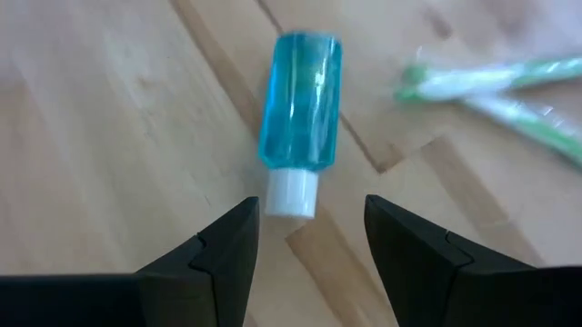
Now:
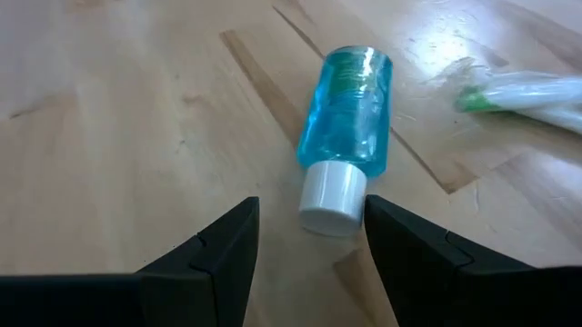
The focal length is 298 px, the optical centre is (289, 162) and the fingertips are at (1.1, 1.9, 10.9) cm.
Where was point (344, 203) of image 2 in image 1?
[304, 207]
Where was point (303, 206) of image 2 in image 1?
[270, 208]
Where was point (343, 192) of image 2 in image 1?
[303, 198]
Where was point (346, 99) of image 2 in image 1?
[302, 104]
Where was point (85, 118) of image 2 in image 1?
[43, 110]
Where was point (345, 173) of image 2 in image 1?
[302, 180]
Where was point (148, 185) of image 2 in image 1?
[123, 177]
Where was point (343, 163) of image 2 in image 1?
[300, 171]
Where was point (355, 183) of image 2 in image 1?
[310, 188]
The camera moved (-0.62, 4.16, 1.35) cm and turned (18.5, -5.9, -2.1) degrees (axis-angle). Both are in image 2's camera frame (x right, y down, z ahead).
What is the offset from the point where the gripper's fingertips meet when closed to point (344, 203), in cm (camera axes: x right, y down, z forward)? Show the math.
Match in image 1: (304, 207)
Lens distortion: small
Without the rotation = (304, 207) rotated by (-18.5, 5.9, 2.1) degrees = (335, 317)
Shift in y = 317 - 203 = 114 px
Pixels from centre = 317 - 162 = 155 px
Depth = (focal length * move down - pixels from centre * move ahead) / shift = (298 * 4.16 - 155 * 1.35) / 114 = (1239.68 - 209.25) / 114 = 1030.43 / 114 = 9.0 cm
Right of the camera = (x - centre x) * depth / focal length = (344 - 289) * 9.0 / 298 = 1.7 cm
Down from the camera = (y - centre y) * depth / focal length = (203 - 162) * 9.0 / 298 = 1.2 cm
Offset = (right, down, depth) - fingertips = (1.7, 1.2, 9.0) - (1.1, 1.9, 10.9) = (0.6, -0.7, -1.9) cm
If I closed now, would that point be between the fingertips? maybe
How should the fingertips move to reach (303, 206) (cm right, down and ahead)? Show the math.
Match in image 1: (270, 208)
Lens distortion: small
Without the rotation = (270, 208) rotated by (-18.5, 5.9, 2.1) degrees = (297, 315)
Shift in y = 315 - 206 = 109 px
Pixels from centre = 315 - 162 = 153 px
Depth = (focal length * move down - pixels from centre * move ahead) / shift = (298 * 4.16 - 153 * 1.35) / 109 = (1239.68 - 206.55) / 109 = 1033.13 / 109 = 9.5 cm
Right of the camera = (x - centre x) * depth / focal length = (303 - 289) * 9.5 / 298 = 0.4 cm
Down from the camera = (y - centre y) * depth / focal length = (206 - 162) * 9.5 / 298 = 1.4 cm
Offset = (right, down, depth) - fingertips = (0.4, 1.4, 9.5) - (1.1, 1.9, 10.9) = (-0.7, -0.5, -1.4) cm
If I closed now, would that point be between the fingertips? yes
